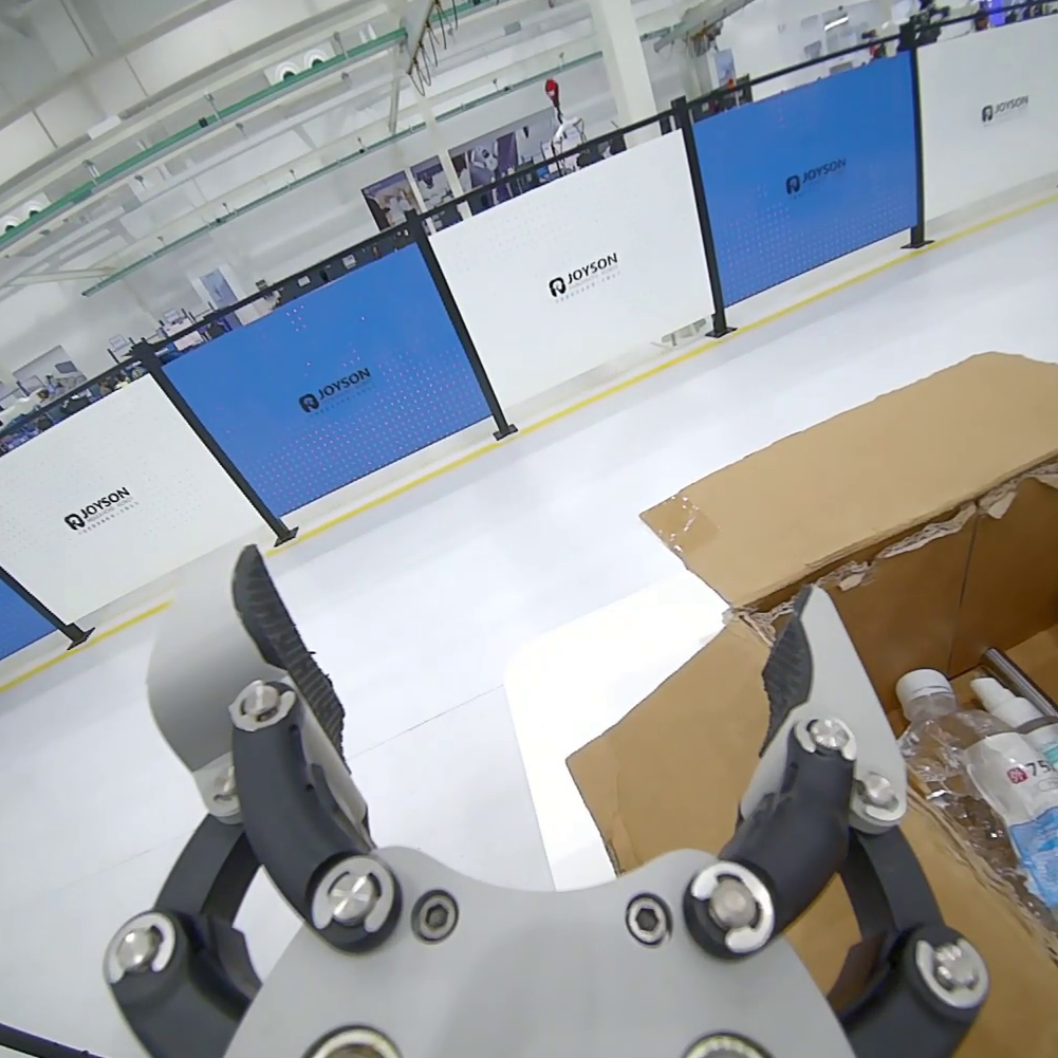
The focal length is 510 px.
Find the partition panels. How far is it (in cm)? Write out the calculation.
Pixel: (577, 272)
Opposite edges: (464, 323), (699, 220)
Apparent size = √((699 − 464)² + (323 − 220)²) = 257 px
Real size ≈ 135.9 cm
Depth = focal length × real size ÷ apparent size = 510 × 135.9 ÷ 257 = 269.7 cm
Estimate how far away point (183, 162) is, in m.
6.797
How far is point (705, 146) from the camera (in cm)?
245.0
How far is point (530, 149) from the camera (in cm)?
790.5
